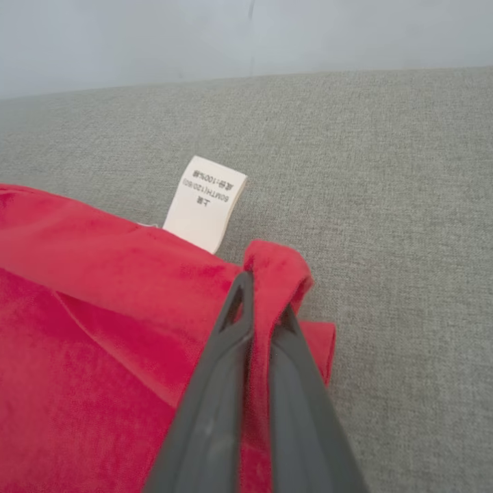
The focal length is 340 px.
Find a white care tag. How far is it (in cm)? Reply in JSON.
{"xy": [208, 201], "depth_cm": 12.5}
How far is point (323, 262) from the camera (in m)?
0.150
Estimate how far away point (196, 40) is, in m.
0.405
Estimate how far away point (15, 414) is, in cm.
12.9
